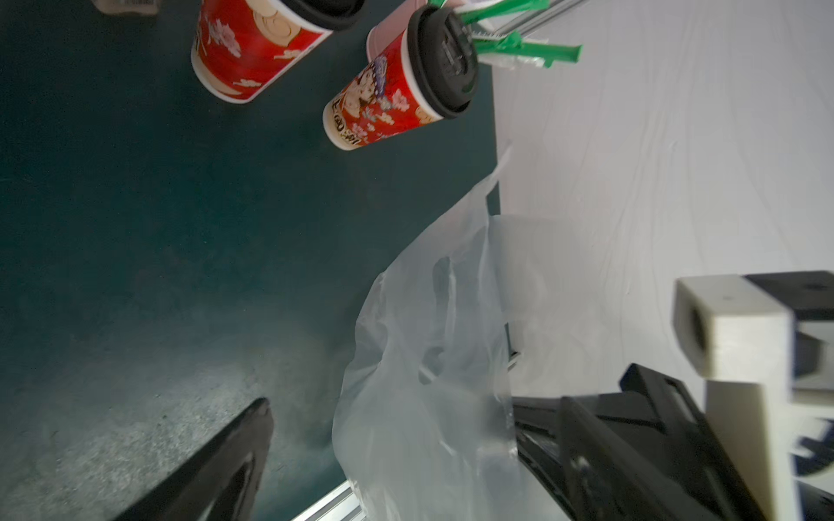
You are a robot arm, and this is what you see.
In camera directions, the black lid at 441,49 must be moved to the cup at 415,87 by 0.8 inches left, 0.9 inches down and 0.4 inches forward.
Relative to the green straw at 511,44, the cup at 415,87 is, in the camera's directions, 3.8 inches left, 2.8 inches down and 2.1 inches back.
